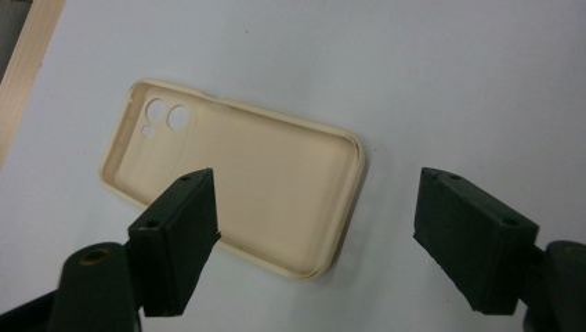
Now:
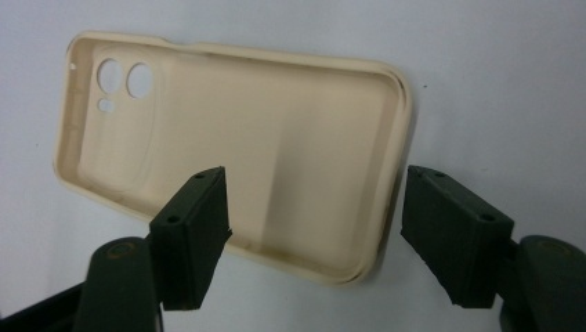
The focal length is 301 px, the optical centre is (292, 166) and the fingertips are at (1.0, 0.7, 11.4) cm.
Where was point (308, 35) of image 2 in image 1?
[302, 105]
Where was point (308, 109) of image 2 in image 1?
[294, 155]
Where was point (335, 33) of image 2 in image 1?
[319, 106]
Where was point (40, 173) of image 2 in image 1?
[84, 175]
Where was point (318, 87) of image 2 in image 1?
[303, 141]
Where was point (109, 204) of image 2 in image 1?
[139, 205]
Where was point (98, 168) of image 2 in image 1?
[133, 177]
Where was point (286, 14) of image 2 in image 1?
[290, 89]
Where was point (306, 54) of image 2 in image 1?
[298, 117]
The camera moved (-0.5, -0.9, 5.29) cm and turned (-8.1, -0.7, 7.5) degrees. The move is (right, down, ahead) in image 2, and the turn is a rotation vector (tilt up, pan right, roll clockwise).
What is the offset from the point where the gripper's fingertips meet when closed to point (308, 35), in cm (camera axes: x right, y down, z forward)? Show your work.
Match in image 1: (302, 105)
Lens distortion: small
Without the rotation = (302, 105) rotated by (8.1, 0.7, -7.5) degrees = (295, 58)
Shift in y = 58 − 35 = 23 px
Pixels from centre = 58 − 166 = -108 px
Depth = (focal length × move down − pixels from centre × move ahead) / shift = (301 × (-0.9) − (-108) × 5.29) / 23 = (-270.9 − (-571.32)) / 23 = 300.42 / 23 = 13.1 cm
Right of the camera = (x − centre x) × depth / focal length = (308 − 292) × 13.1 / 301 = 0.7 cm
Down from the camera = (y − centre y) × depth / focal length = (35 − 166) × 13.1 / 301 = -5.7 cm
Offset = (right, down, depth) − fingertips = (0.7, -5.7, 13.1) − (1.0, 0.7, 11.4) = (-0.3, -6.4, 1.7) cm
Between the fingers? no
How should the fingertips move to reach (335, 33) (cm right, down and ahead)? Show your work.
Match in image 1: (319, 106)
Lens distortion: small
Without the rotation = (319, 106) rotated by (8.1, 0.7, -7.5) degrees = (313, 57)
Shift in y = 57 − 33 = 24 px
Pixels from centre = 57 − 166 = -109 px
Depth = (focal length × move down − pixels from centre × move ahead) / shift = (301 × (-0.9) − (-109) × 5.29) / 24 = (-270.9 − (-576.61)) / 24 = 305.71 / 24 = 12.7 cm
Right of the camera = (x − centre x) × depth / focal length = (335 − 292) × 12.7 / 301 = 1.8 cm
Down from the camera = (y − centre y) × depth / focal length = (33 − 166) × 12.7 / 301 = -5.6 cm
Offset = (right, down, depth) − fingertips = (1.8, -5.6, 12.7) − (1.0, 0.7, 11.4) = (0.8, -6.3, 1.3) cm
Between the fingers? no
